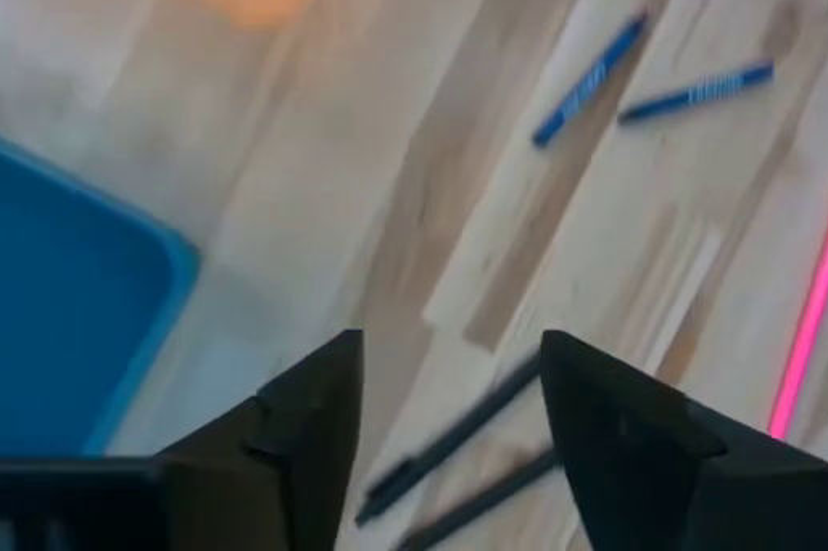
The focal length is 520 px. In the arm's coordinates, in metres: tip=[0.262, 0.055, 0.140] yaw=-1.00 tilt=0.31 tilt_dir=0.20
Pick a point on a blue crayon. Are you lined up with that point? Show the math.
Blue crayon: pixel (595, 76)
Going straight down, the gripper lands at: (399, 285)
Offset right in the picture ≈ 0.099 m
Offset up in the picture ≈ 0.105 m
Picture right, in the arm's axes = (cos(yaw), sin(yaw)) = (cos(-1.00), sin(-1.00)) = (0.540, -0.841)
Picture up, in the arm's axes = (-sin(yaw), cos(yaw)) = (0.841, 0.540)
Move = offset right × picture right + offset up × picture up = 0.099 × (0.540, -0.841) + 0.105 × (0.841, 0.540) = (0.142, -0.027) m
New position = tip + move = (0.262, 0.055) + (0.142, -0.027) = (0.404, 0.028) m
Length of the move = √(0.142² + (-0.027)²) = 0.145 m
Lined up (within 0.02 m)? 0.145 ≥ 0.02, so no
